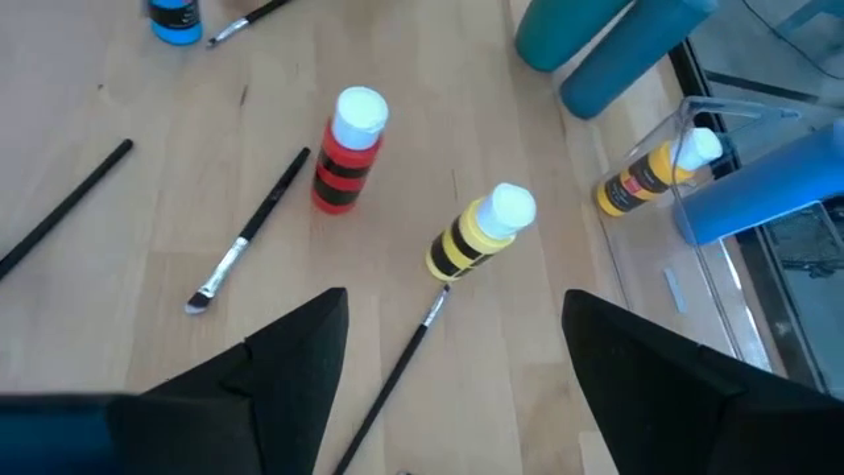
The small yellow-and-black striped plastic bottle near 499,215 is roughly 3.1 centimeters across.
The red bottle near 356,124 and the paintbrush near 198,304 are 13.9 centimeters apart.
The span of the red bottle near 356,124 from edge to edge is 3.0 centimeters.
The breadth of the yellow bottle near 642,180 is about 3.1 centimeters.
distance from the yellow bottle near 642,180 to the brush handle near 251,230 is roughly 30.0 centimeters
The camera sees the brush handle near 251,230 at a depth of 27.4 centimeters.
